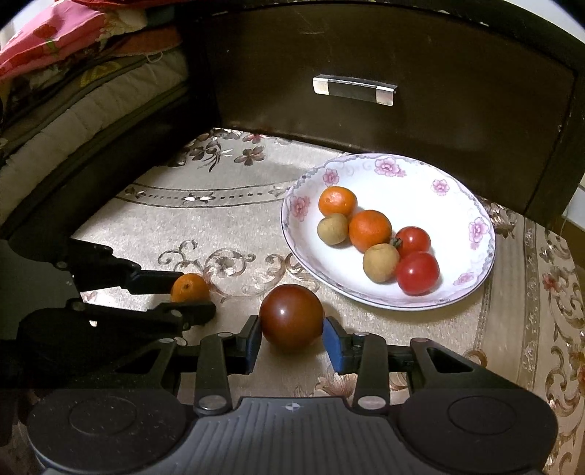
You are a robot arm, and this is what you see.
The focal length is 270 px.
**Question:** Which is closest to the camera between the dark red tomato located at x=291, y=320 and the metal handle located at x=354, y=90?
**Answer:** the dark red tomato

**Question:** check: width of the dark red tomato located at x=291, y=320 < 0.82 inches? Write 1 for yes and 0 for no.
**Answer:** 0

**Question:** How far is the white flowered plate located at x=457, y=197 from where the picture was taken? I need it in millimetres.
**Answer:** 222 millimetres

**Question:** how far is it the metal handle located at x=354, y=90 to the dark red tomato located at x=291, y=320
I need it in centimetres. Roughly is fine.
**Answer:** 24 centimetres

